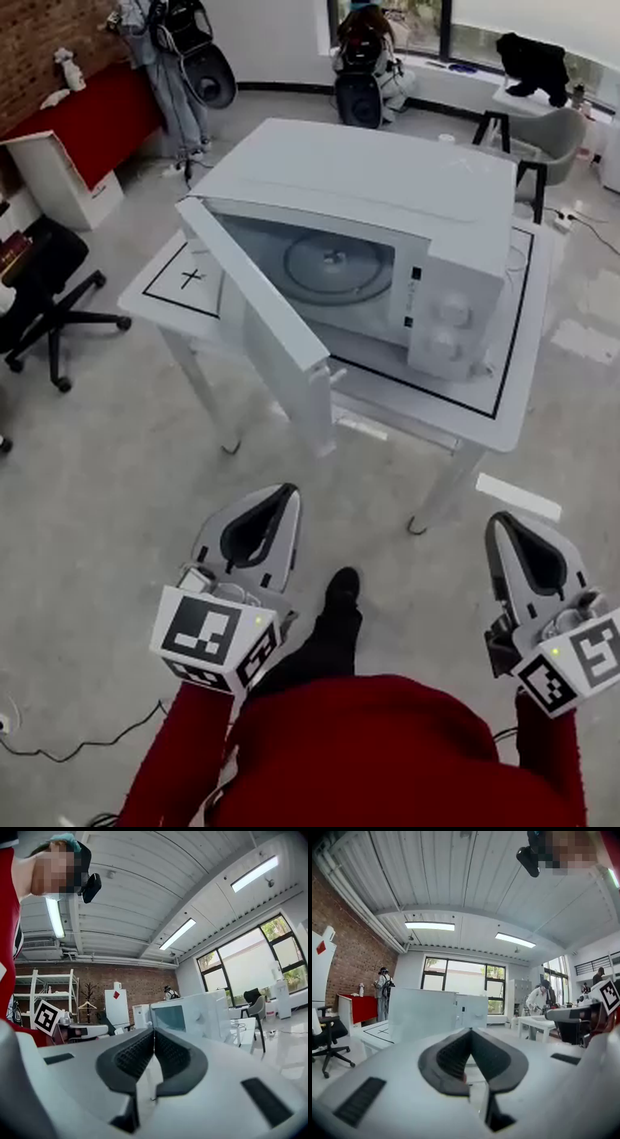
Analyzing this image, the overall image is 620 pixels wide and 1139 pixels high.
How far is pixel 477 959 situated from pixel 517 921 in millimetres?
2037

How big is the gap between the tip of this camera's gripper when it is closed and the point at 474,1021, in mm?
299

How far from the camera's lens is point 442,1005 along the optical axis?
21.2cm

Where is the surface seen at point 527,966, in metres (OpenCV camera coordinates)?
(2.911, -0.875, 3.740)

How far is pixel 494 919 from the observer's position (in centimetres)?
159.8

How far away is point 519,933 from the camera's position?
6.887ft

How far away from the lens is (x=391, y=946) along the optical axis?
245.0 cm

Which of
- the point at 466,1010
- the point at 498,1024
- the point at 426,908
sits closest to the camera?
the point at 466,1010

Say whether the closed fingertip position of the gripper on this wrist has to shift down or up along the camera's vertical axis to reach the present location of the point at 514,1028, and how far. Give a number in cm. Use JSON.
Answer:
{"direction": "down", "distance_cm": 137.3}

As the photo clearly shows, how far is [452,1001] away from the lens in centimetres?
20.2

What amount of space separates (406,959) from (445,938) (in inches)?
67.85

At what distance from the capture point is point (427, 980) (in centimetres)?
332.8

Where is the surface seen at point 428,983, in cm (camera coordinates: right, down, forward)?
(-142.5, -5.7, 331.9)

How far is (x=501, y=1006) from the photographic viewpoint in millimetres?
3670

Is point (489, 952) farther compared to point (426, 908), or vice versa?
point (489, 952)

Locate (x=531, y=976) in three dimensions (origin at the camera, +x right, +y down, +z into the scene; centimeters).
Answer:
(319.0, -42.6, 379.6)

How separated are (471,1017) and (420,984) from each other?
321.4 centimetres

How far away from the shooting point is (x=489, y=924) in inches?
78.97

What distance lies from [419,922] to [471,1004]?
2.152m

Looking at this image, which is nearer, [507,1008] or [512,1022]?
[512,1022]

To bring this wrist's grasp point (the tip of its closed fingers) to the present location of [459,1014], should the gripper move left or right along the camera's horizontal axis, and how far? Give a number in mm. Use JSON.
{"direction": "left", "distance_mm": 42}

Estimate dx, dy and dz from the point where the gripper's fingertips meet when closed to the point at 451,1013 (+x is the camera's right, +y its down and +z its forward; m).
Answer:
(-0.045, 0.012, 0.090)

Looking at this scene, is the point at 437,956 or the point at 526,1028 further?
the point at 437,956

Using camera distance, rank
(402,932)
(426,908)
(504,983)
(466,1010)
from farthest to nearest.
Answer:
(504,983), (402,932), (426,908), (466,1010)

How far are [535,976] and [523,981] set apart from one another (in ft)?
4.579

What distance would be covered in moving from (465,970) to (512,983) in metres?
1.905

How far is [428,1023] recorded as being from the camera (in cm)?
22.2
